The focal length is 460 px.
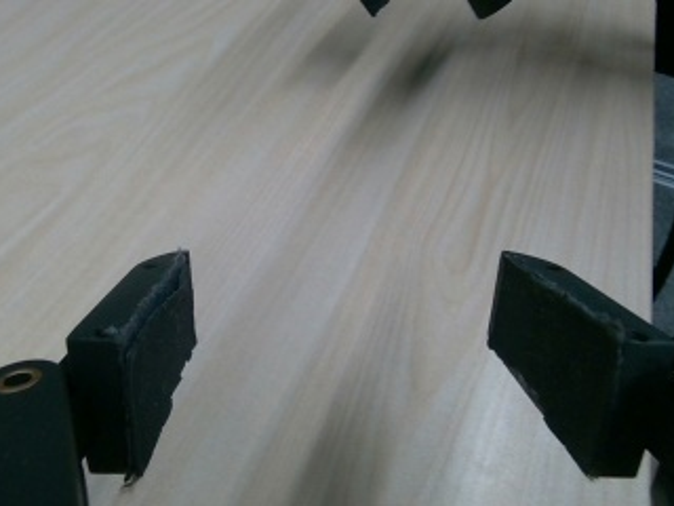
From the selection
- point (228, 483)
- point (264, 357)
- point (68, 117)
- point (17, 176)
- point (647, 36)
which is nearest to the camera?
point (228, 483)

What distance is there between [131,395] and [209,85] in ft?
0.644

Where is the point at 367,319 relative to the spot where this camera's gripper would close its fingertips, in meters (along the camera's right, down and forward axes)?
(0.009, 0.016, 0.048)

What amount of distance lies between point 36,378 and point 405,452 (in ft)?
0.348

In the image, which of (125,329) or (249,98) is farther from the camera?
(249,98)

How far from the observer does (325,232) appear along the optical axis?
0.596 ft

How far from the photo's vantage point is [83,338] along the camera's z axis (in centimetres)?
6.4

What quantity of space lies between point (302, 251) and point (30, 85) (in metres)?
0.168

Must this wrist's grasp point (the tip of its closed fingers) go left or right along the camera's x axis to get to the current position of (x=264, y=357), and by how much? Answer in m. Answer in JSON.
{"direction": "left", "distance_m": 0.025}

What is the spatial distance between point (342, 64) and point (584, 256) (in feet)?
0.502

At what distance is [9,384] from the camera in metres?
0.063

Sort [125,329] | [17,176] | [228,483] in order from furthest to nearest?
[17,176], [228,483], [125,329]

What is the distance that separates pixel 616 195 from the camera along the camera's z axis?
8.23 inches

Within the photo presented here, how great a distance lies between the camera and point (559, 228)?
0.639ft

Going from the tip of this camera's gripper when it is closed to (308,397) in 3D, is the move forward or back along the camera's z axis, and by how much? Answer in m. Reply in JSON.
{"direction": "forward", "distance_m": 0.030}

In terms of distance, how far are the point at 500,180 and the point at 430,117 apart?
48 mm

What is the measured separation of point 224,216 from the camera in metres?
0.182

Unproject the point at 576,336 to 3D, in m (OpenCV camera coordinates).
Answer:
(0.037, 0.013, 0.074)

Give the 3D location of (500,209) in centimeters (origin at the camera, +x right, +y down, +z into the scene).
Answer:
(6.8, -1.8, 19.8)

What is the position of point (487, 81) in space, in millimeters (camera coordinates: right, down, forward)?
(80, -92, 251)

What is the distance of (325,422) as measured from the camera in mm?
140

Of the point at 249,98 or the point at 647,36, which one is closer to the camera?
the point at 249,98

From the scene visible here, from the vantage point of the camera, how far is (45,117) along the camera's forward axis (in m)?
0.205

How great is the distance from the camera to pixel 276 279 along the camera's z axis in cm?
16.7

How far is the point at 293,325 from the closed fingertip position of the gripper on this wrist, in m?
0.050

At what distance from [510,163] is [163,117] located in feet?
0.537

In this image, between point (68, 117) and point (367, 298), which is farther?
point (68, 117)
